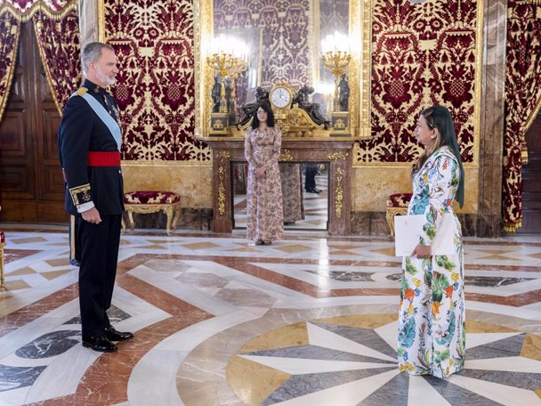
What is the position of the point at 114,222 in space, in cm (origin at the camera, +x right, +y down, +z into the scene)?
(-91, 11, 350)

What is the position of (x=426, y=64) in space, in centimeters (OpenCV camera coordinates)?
(191, -169, 734)

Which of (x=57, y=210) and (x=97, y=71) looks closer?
(x=97, y=71)

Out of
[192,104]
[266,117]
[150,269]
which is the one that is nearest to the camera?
[150,269]

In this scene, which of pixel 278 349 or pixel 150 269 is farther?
pixel 150 269

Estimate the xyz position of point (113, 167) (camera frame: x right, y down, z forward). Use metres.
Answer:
(-0.88, -0.20, 3.35)

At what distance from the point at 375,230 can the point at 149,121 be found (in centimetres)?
333

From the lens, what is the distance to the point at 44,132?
28.2 ft

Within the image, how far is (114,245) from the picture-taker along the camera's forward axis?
11.7ft

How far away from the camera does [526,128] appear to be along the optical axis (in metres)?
7.21

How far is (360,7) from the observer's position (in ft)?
24.0

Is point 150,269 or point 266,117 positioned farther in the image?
point 266,117

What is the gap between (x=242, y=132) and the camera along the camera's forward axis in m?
7.65

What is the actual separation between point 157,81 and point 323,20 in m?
2.33

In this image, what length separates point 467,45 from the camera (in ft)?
23.7

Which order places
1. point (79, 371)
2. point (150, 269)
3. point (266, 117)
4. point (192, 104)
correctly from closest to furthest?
point (79, 371)
point (150, 269)
point (266, 117)
point (192, 104)

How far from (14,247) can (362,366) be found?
4975 millimetres

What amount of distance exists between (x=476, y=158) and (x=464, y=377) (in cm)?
487

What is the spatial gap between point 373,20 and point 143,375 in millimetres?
5696

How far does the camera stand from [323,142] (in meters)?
7.33

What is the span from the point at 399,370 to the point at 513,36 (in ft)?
18.0

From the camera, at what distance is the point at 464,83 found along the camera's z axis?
7.28m

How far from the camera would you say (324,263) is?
18.8 ft
